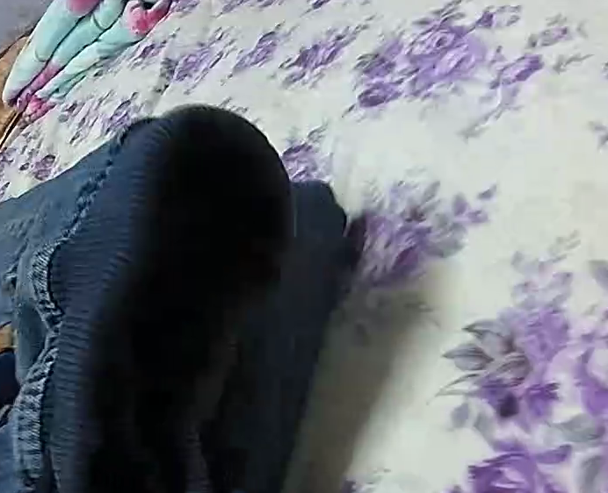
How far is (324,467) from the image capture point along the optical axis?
0.405 feet

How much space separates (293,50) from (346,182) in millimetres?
145

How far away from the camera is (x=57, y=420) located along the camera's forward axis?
0.301ft

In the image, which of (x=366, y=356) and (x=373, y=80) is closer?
(x=366, y=356)

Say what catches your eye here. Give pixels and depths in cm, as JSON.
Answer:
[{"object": "waistband", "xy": [146, 346], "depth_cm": 10.4}]

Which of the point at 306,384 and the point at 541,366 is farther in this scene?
the point at 306,384

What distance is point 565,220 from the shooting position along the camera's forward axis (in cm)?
12.5

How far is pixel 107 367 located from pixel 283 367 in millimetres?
50

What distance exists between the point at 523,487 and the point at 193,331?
76mm

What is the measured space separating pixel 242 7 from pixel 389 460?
0.411 metres

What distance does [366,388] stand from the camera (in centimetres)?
13.2

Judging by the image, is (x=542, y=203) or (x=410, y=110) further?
(x=410, y=110)

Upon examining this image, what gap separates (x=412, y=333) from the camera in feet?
0.439

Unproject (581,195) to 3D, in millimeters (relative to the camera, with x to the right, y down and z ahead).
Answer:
(72, -15, 126)

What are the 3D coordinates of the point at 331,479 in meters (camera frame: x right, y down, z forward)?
(0.009, 0.054, 0.120)

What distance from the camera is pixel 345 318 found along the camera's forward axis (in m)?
0.151

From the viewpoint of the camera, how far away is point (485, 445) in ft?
0.342

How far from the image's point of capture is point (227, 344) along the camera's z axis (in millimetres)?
115
